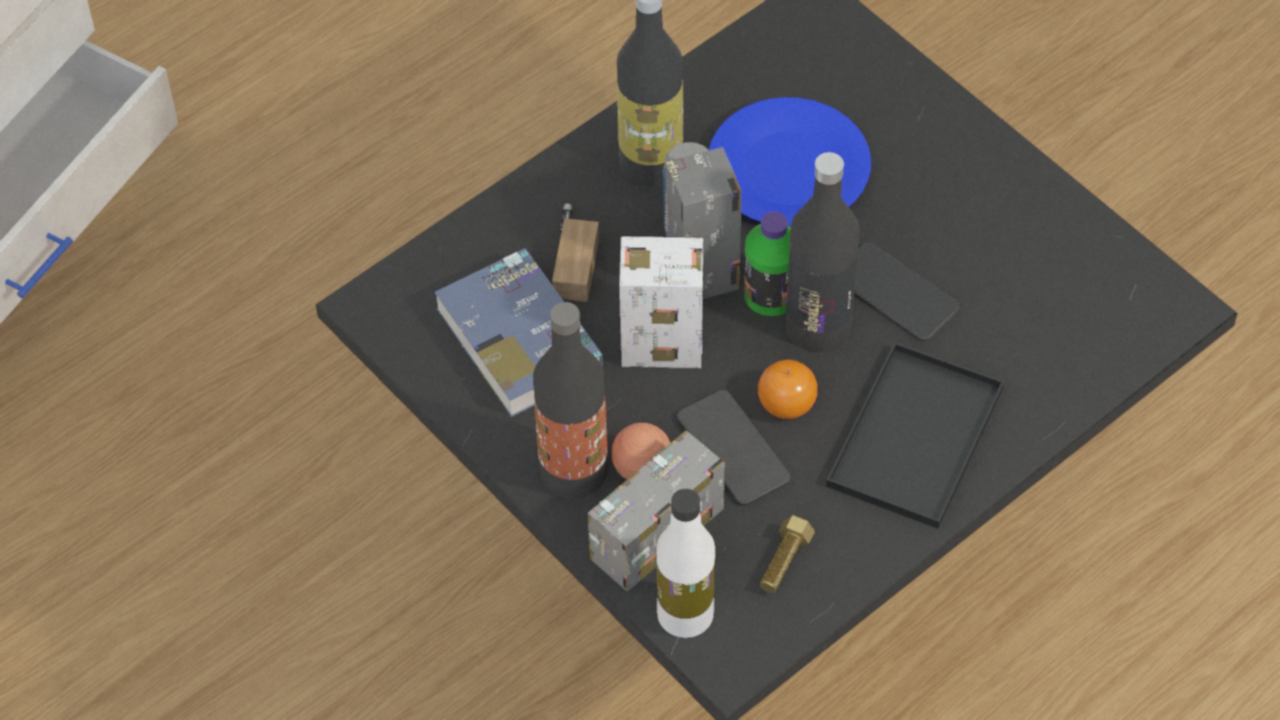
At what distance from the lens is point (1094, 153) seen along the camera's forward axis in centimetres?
425.5

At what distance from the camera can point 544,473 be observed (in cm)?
320.3

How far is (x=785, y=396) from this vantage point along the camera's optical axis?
3226mm

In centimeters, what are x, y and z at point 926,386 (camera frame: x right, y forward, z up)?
(32.5, 329.1, -3.0)

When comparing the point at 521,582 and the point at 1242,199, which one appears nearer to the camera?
the point at 521,582

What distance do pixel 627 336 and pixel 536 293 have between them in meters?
0.135

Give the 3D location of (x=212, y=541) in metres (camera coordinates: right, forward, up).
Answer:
(-0.575, 3.899, -0.244)

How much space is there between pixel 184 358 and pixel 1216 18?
1.633 meters

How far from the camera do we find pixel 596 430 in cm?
312.4

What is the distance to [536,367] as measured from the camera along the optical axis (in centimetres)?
308.0

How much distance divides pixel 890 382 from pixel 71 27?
137.1cm

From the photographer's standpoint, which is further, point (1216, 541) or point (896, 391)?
point (1216, 541)

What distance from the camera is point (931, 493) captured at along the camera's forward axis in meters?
3.210

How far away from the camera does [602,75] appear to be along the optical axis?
14.271ft

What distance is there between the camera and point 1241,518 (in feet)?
12.796

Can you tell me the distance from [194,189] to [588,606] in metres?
0.912

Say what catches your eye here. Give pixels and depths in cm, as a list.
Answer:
- bottle [685, 569]: 299.9 cm
- bolt [786, 551]: 314.7 cm

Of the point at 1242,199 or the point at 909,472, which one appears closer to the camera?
the point at 909,472
